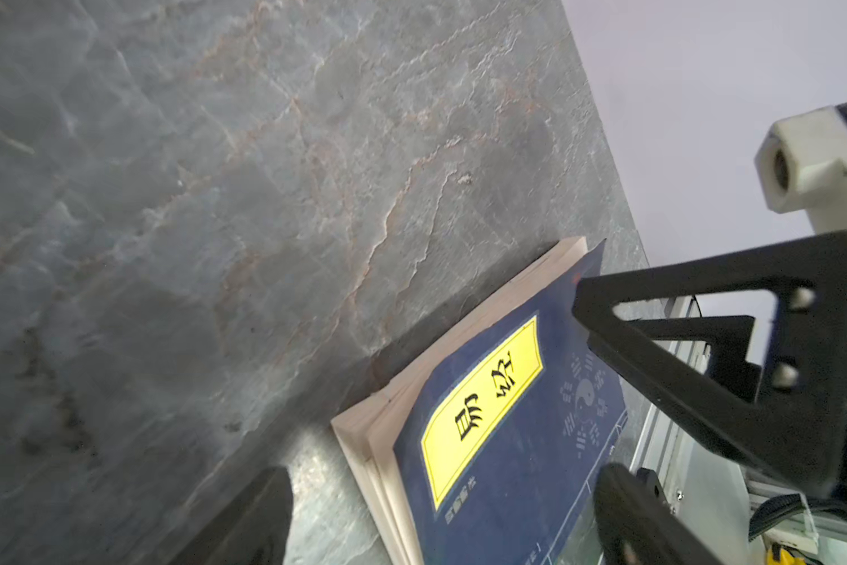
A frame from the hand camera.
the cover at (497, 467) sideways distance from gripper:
right by 0.029 m
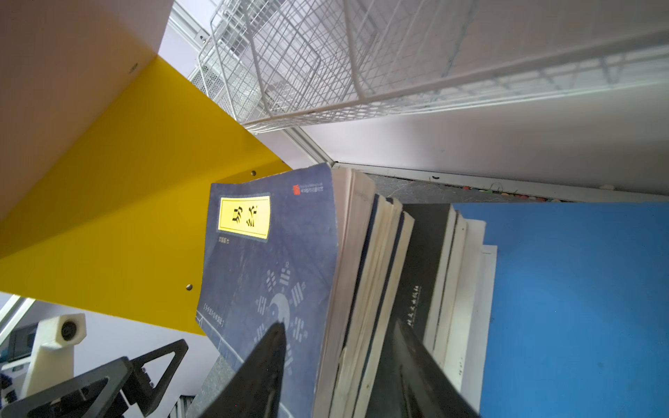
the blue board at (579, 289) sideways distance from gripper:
right by 0.156 m
